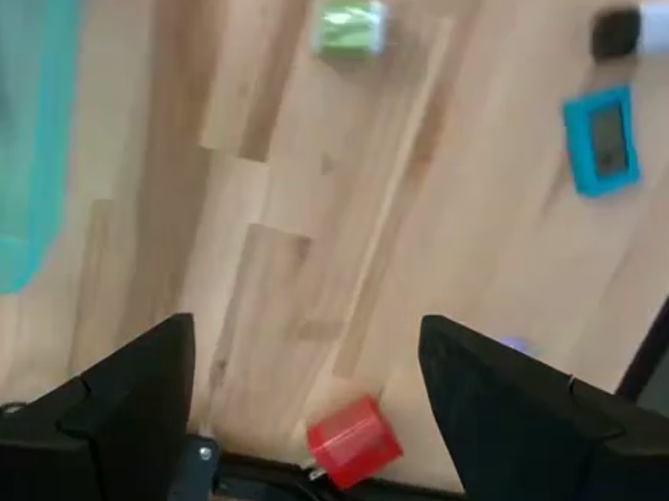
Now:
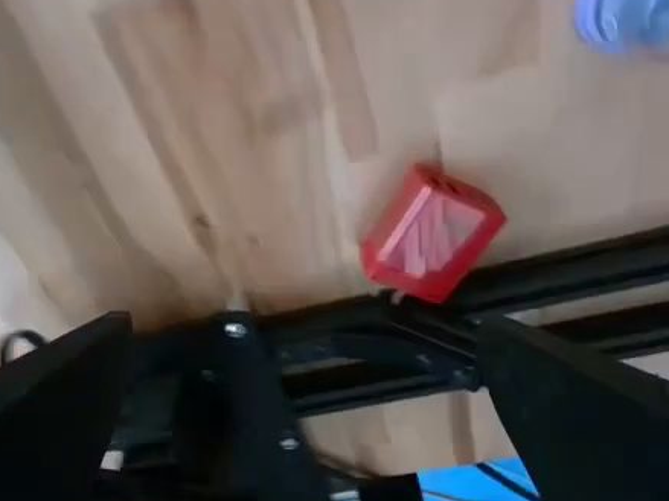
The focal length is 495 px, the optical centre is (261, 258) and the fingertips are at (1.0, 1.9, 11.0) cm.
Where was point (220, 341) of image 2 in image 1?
[187, 457]
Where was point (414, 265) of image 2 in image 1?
[339, 458]
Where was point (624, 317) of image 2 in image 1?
out of view
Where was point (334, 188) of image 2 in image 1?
[314, 386]
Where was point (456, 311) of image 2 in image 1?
out of view
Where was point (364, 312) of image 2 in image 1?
[289, 477]
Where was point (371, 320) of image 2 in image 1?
[293, 484]
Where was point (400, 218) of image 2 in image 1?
[351, 425]
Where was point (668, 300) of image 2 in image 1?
out of view
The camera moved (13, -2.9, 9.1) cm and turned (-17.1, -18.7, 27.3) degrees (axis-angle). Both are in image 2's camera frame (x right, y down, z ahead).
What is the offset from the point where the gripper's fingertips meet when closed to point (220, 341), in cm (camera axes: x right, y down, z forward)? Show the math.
Same point in image 1: (187, 457)
Lens distortion: small
Without the rotation = (187, 457) rotated by (17.1, 18.7, -27.3) degrees = (407, 280)
Parallax in x = 407 − 220 = 187 px
Pixels from centre = 407 − 261 = 146 px
Depth = (focal length × move right − pixels from centre × move ahead) / parallax = (495 × 13 − 146 × 9.1) / 187 = (6435 − 1328.6) / 187 = 5106.4 / 187 = 27.3 cm
Right of the camera = (x − centre x) × depth / focal length = (220 − 261) × 27.3 / 495 = -2.3 cm
Down from the camera = (y − centre y) × depth / focal length = (341 − 258) × 27.3 / 495 = 4.6 cm
From the fingertips = (right, down, depth) − fingertips = (-2.3, 4.6, 27.3) − (1.0, 1.9, 11.0) = (-3.3, 2.7, 16.3) cm
Between the fingers? no
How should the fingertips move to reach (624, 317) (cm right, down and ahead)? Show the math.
Same point in image 1: out of view, so can't triangulate
Depth by eye ≈ 27.4 cm
Right of the camera ≈ 20.4 cm
Down from the camera ≈ 3.3 cm
From the fingertips = (right, down, depth) − fingertips = (20.4, 3.3, 27.4) − (1.0, 1.9, 11.0) = (19.4, 1.4, 16.4) cm
Between the fingers? no
